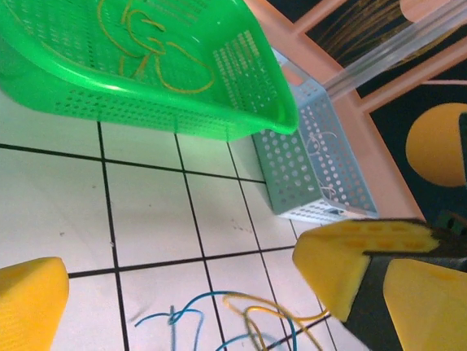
Input: how far ahead of the gripper tips is the light blue basket at 315,182 along its axis
(A) 29.5 cm
(B) 10.4 cm
(C) 6.1 cm
(D) 17.5 cm
Output: A
Input: gripper has to go right for the light blue basket at 315,182?
(A) No
(B) Yes
Output: B
